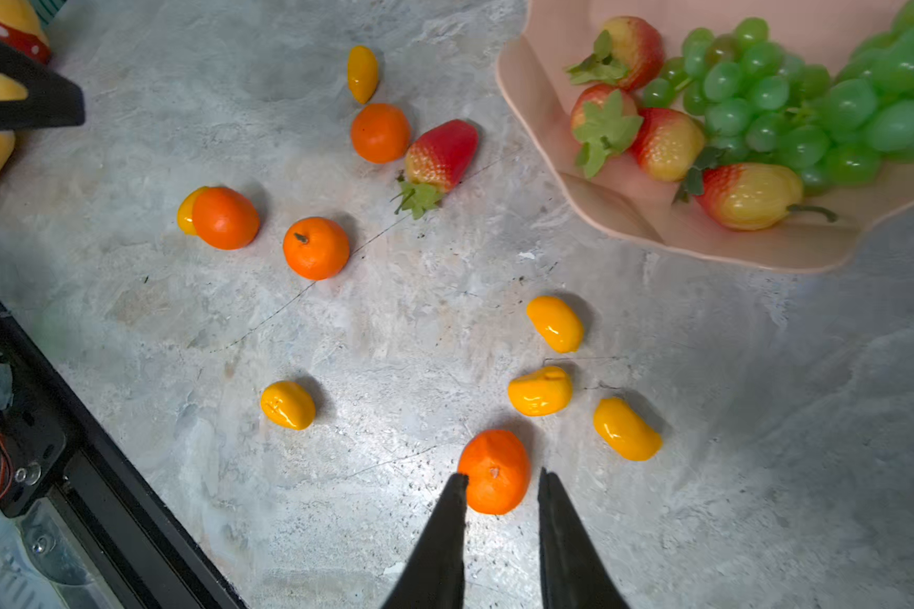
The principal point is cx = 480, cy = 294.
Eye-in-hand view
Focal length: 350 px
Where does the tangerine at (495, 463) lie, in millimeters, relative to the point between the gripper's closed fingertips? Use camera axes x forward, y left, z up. (103, 1, -39)
